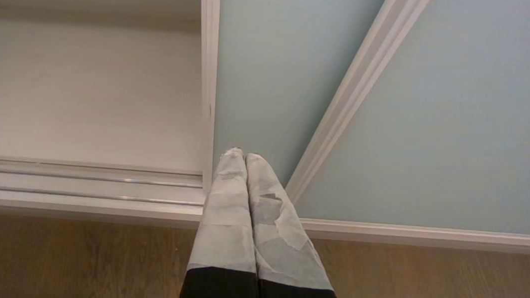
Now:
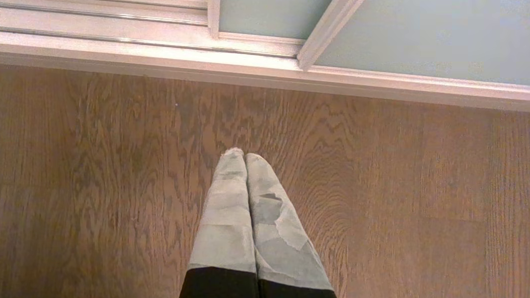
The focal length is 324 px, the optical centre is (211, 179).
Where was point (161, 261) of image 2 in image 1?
out of view
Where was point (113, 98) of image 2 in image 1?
[122, 244]
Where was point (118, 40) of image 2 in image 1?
[130, 199]
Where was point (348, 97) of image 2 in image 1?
[322, 240]
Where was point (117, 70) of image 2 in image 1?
[128, 221]
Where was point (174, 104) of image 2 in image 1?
[174, 249]
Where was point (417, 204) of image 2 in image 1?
out of view
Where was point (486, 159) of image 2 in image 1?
[452, 292]
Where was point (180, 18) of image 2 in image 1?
[181, 182]
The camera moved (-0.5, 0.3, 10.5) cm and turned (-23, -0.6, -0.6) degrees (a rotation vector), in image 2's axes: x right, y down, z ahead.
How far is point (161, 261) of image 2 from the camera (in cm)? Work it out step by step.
Match in image 1: out of view, so can't triangulate
Depth ≈ 56.4 cm
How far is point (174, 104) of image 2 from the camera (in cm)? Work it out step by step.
Match in image 1: (174, 249)
Lens distortion: small
Corrected for the turn = (174, 249) rotated by (23, 0.6, 0.6) degrees = (178, 117)
Parallax in y = 117 − 104 = 13 px
Pixels from centre = 117 − 179 = -62 px
Depth = (focal length × move down − pixels from centre × move ahead) / parallax = (324 × 0.3 − (-62) × 10.5) / 13 = (97.2 − (-651)) / 13 = 748.2 / 13 = 57.6 cm
